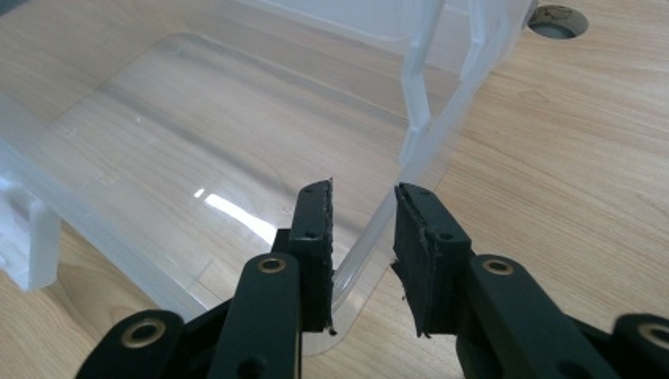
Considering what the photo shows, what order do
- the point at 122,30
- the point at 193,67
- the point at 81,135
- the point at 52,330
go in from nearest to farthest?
1. the point at 52,330
2. the point at 81,135
3. the point at 193,67
4. the point at 122,30

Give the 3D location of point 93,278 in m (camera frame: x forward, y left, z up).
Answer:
(0.212, 0.149, -0.055)

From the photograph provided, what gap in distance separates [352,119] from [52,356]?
23.7 centimetres

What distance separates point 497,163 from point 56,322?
29.1cm

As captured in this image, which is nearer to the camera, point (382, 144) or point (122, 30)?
point (382, 144)

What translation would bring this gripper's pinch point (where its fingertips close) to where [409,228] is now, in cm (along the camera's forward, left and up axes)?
(-2.2, -1.1, -0.2)

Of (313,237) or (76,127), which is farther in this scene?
(76,127)

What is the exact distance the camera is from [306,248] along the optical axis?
0.254 feet

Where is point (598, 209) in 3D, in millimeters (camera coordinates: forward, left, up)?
(205, -161, -11)

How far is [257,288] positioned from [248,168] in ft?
0.621

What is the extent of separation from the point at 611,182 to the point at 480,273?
207 mm

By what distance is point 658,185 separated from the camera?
8.26 inches

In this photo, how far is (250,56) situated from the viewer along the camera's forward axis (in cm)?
31.5

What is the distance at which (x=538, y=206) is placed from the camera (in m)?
0.210

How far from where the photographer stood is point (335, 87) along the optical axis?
0.283m

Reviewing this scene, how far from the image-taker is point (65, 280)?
0.698 ft

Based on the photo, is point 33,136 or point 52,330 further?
point 33,136

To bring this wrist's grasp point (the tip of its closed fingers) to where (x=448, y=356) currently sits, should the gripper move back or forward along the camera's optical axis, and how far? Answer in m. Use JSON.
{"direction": "forward", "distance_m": 0.059}

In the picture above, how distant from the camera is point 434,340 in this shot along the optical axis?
0.577ft

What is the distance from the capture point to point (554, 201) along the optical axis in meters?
0.210

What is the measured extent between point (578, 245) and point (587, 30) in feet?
0.689

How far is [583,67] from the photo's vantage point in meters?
0.270

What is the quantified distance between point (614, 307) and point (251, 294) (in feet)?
0.660

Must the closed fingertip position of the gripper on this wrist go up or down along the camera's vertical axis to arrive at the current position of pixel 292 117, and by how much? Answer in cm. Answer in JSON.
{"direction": "up", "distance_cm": 6.5}

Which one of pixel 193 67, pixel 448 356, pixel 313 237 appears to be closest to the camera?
pixel 313 237

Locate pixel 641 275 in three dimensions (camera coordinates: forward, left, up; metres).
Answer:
(0.183, -0.166, -0.046)

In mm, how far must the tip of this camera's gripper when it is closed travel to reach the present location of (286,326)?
61
